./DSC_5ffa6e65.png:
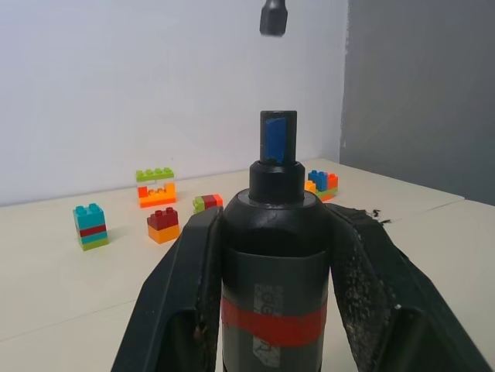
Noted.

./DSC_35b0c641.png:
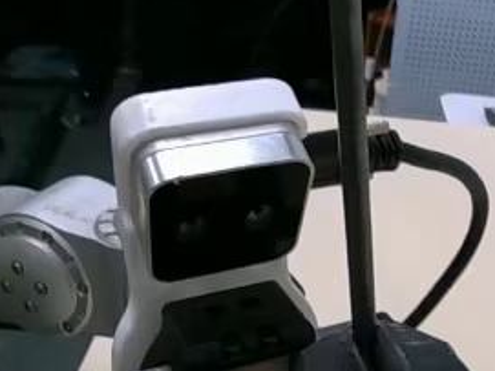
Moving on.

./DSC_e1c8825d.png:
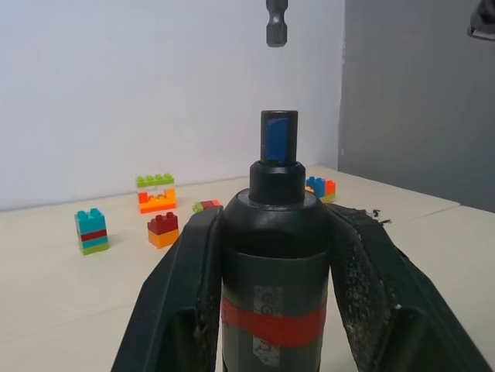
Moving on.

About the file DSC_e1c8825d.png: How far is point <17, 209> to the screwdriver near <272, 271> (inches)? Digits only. 23.9
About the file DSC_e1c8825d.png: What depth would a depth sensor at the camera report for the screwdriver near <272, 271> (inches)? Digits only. 3.2
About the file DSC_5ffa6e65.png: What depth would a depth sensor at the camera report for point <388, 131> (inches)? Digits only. 28.7
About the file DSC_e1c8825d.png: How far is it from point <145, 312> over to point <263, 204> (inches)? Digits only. 1.6
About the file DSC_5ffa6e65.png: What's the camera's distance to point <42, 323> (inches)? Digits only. 9.8
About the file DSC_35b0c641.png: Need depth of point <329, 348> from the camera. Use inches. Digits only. 3.2
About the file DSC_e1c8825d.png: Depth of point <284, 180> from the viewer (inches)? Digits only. 3.3
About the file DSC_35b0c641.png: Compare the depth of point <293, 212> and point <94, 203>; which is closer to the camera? point <293, 212>
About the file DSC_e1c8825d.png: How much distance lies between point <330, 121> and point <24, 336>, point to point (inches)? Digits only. 31.0
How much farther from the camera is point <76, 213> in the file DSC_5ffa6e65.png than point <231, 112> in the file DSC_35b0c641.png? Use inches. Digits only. 7.2
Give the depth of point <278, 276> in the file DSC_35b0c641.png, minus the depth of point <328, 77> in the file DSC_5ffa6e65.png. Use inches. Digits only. -23.5
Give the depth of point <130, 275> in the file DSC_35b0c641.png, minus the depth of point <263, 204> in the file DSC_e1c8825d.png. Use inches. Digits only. 4.5
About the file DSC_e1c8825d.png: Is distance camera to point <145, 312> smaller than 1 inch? no
